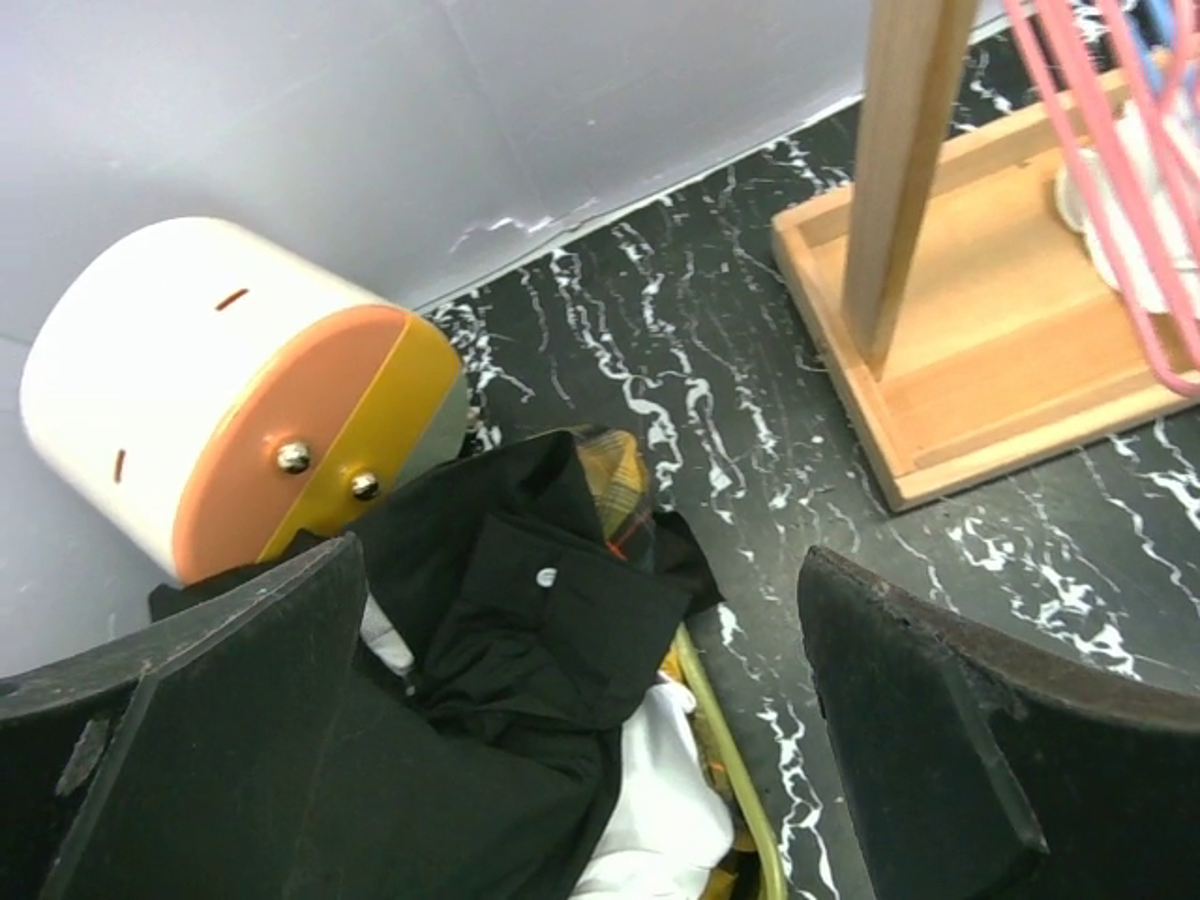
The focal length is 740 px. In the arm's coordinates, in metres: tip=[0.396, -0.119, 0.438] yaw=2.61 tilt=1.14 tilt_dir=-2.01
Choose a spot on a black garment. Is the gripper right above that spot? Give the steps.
Black garment: pixel (469, 788)
Spot straight below the gripper: (683, 610)
Gap right in the picture ~ -0.097 m
Gap up in the picture ~ -0.082 m
Picture right, in the arm's axes = (cos(yaw), sin(yaw)) = (cos(2.61), sin(2.61)) = (-0.862, 0.507)
Picture up, in the arm's axes = (-sin(yaw), cos(yaw)) = (-0.507, -0.862)
Move = gap right * picture right + gap up * picture up = -0.097 * (-0.862, 0.507) + (-0.082) * (-0.507, -0.862) = (0.125, 0.022) m
Target = tip + move = (0.396, -0.119) + (0.125, 0.022) = (0.521, -0.097) m
Distance to move = sqrt(0.125**2 + 0.022**2) = 0.127 m
Lined up (within 0.02 m)? 0.127 >= 0.02, so no
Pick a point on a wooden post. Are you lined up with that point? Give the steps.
Wooden post: pixel (919, 36)
Spot straight below the gripper: (683, 610)
Gap right in the picture ~ 0.106 m
Gap up in the picture ~ 0.198 m
Picture right, in the arm's axes = (cos(yaw), sin(yaw)) = (cos(2.61), sin(2.61)) = (-0.862, 0.507)
Picture up, in the arm's axes = (-sin(yaw), cos(yaw)) = (-0.507, -0.862)
Move = gap right * picture right + gap up * picture up = 0.106 * (-0.862, 0.507) + 0.198 * (-0.507, -0.862) = (-0.192, -0.117) m
Target = tip + move = (0.396, -0.119) + (-0.192, -0.117) = (0.204, -0.236) m
Distance to move = sqrt((-0.192)**2 + (-0.117)**2) = 0.225 m
Lined up (within 0.02 m)? 0.225 >= 0.02, so no
